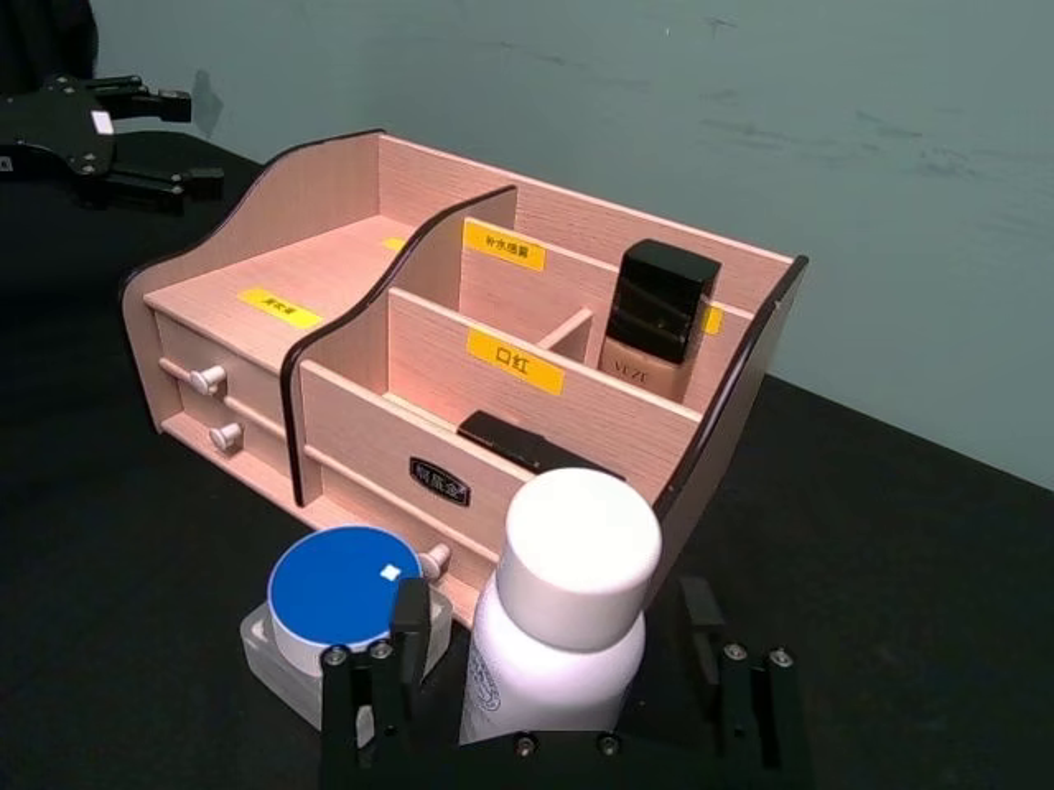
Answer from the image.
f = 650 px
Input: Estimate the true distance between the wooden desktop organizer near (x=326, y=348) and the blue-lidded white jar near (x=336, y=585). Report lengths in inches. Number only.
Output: 4.3
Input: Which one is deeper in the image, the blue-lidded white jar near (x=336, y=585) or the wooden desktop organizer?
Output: wooden desktop organizer
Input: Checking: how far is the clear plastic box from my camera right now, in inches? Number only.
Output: 8.9
